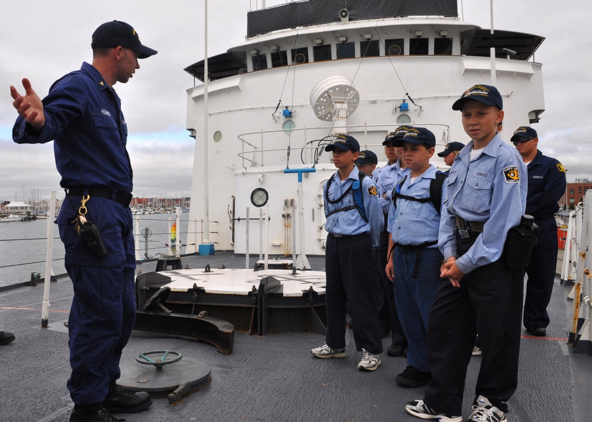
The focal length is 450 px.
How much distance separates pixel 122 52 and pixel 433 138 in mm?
1898

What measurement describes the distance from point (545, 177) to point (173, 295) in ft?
11.3

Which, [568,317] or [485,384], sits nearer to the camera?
[485,384]

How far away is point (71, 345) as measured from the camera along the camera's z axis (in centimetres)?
201

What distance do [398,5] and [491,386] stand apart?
11.9 meters

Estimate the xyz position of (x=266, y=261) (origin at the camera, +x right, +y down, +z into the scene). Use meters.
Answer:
(-0.39, 0.66, 5.86)

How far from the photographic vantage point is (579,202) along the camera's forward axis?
589 centimetres

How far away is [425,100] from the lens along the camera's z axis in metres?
11.6

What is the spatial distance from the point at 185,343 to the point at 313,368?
3.73ft

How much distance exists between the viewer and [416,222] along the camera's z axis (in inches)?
107

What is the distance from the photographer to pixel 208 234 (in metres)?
12.2

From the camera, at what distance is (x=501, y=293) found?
207 centimetres

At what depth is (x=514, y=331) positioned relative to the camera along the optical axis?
2.12 meters

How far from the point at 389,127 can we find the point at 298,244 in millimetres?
3695

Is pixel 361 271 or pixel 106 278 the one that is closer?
pixel 106 278

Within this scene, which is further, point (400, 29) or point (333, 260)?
point (400, 29)

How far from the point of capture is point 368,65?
11953mm

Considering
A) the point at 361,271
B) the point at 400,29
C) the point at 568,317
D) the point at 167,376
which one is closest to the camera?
the point at 167,376

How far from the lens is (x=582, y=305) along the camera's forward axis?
148 inches

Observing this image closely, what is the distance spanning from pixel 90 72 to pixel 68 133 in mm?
340

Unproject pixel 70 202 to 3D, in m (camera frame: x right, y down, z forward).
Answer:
(-1.03, -0.04, 2.05)

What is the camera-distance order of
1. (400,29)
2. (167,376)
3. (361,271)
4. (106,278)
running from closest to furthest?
(106,278) < (167,376) < (361,271) < (400,29)

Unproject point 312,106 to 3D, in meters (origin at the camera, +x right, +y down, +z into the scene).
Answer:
(0.40, -2.47, 10.60)
